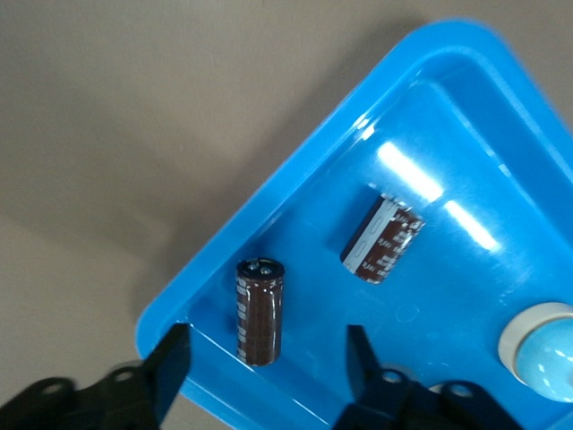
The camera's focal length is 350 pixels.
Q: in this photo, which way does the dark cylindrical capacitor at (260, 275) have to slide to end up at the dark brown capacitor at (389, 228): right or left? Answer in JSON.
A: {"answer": "right"}
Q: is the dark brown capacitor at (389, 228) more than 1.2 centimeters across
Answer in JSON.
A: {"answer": true}
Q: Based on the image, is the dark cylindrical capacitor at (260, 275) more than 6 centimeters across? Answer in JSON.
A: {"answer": false}
